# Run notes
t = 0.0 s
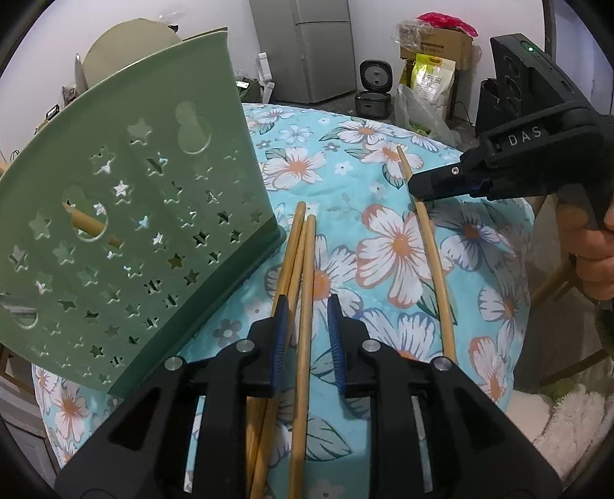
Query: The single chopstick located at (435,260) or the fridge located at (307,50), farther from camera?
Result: fridge
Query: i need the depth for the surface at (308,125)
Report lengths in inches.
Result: 11.2
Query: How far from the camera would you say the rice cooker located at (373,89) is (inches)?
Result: 57.1
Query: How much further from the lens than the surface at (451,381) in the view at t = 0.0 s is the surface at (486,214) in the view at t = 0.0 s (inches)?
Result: 4.2
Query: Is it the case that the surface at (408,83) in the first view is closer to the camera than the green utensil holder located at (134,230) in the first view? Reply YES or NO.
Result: NO
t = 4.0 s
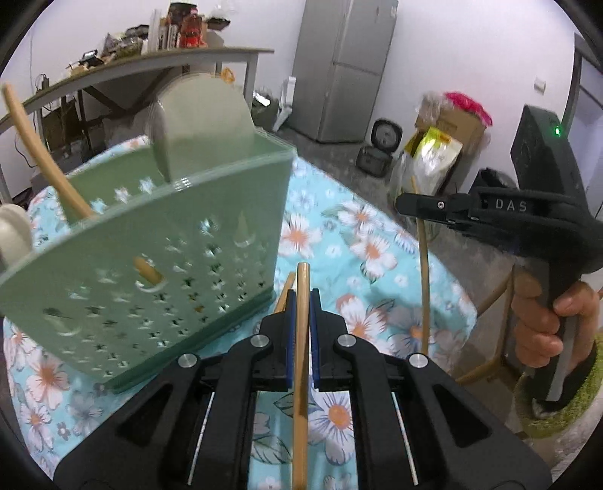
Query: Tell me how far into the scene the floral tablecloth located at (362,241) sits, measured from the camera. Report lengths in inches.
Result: 11.2
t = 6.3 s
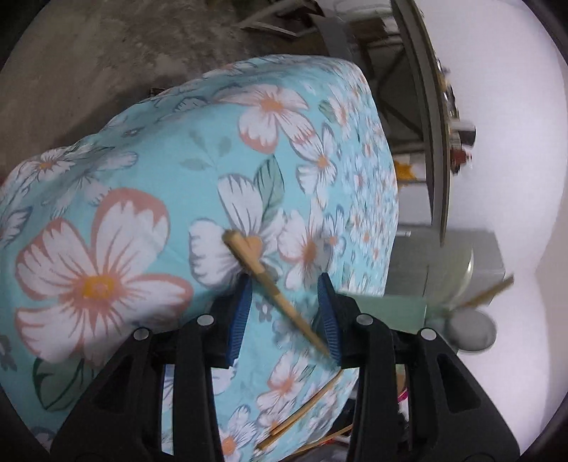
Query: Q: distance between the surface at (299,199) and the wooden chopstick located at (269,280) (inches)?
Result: 2.3
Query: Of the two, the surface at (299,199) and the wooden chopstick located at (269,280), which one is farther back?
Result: surface at (299,199)
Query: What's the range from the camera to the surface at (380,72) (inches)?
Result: 51.6
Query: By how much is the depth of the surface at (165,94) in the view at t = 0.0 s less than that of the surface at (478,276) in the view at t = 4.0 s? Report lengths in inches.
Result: 40.5
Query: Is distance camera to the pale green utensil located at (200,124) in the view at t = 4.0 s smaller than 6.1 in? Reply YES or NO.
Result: YES
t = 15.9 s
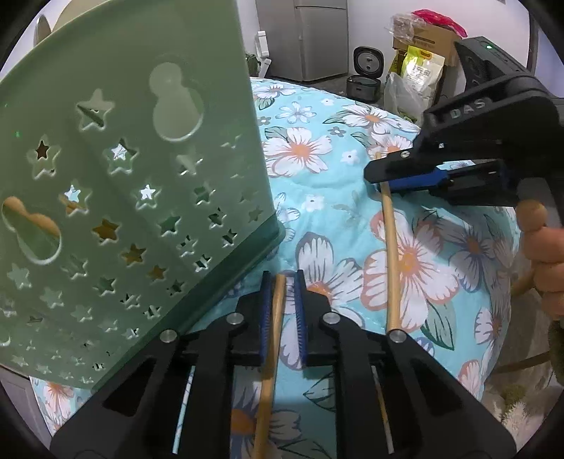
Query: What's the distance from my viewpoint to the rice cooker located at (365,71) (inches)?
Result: 50.5
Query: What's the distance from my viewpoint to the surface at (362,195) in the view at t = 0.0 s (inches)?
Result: 7.4
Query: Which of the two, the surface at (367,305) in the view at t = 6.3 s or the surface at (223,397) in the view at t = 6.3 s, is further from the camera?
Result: surface at (367,305) in the view at t = 6.3 s
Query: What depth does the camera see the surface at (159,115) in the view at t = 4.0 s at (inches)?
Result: 3.3
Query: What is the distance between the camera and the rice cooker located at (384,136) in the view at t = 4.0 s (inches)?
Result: 62.9
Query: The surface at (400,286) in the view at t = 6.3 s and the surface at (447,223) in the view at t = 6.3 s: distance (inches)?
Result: 36.6
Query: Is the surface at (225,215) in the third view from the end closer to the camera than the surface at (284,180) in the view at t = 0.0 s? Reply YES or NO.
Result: YES
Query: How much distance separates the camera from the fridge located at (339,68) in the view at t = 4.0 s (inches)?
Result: 58.3
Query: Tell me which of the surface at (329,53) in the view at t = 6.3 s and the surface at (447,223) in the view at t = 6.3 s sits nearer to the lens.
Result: surface at (329,53) in the view at t = 6.3 s
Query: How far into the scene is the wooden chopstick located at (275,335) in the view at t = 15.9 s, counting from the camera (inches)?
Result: 3.9
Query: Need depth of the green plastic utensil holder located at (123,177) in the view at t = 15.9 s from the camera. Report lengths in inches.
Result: 2.0
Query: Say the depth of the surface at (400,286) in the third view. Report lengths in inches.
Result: 79.7
